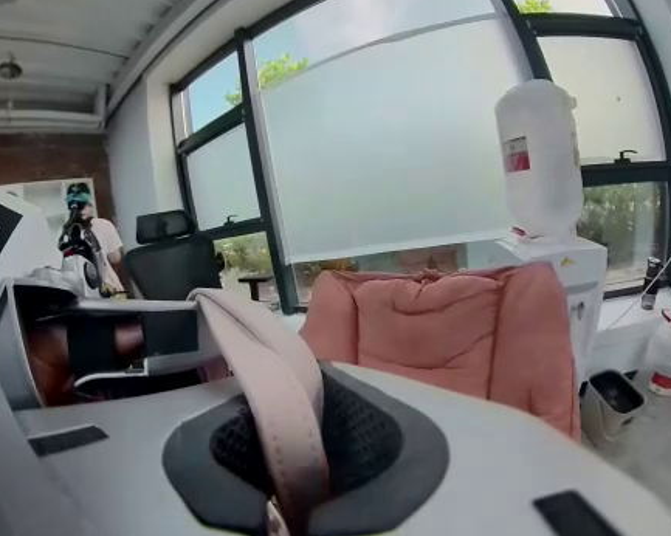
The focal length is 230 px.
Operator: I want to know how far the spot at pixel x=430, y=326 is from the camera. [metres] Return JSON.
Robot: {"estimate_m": 0.56}
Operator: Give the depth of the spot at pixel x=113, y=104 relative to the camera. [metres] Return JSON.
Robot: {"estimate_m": 1.53}
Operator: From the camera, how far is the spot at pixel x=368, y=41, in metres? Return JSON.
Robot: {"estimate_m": 1.06}
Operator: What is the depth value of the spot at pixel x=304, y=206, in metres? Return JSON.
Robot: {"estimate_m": 1.51}
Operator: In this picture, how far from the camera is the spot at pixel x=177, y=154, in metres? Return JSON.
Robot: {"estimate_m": 1.73}
